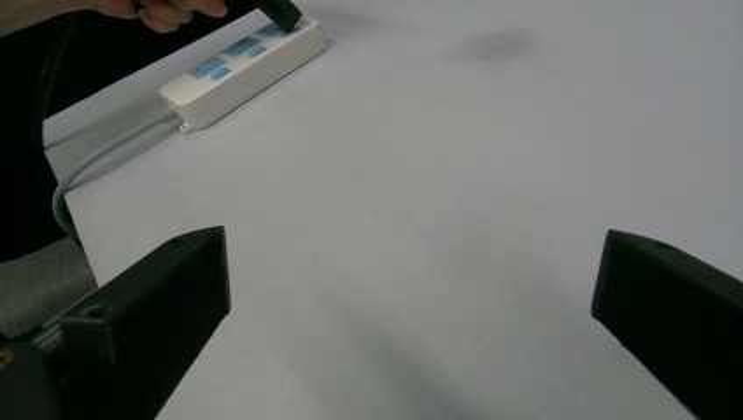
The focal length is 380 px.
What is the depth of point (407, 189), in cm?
22.8
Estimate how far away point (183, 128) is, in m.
0.349
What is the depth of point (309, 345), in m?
0.180
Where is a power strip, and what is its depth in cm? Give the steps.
Location: (235, 74)
Endpoints: (175, 111), (319, 25)
Span in the image = √((319 − 175)² + (111 − 25)²) = 168 px
Real span ≈ 16.0 cm
Distance = focal length × real span ÷ span in the image = 380 × 16.0 ÷ 168 = 36.2 cm
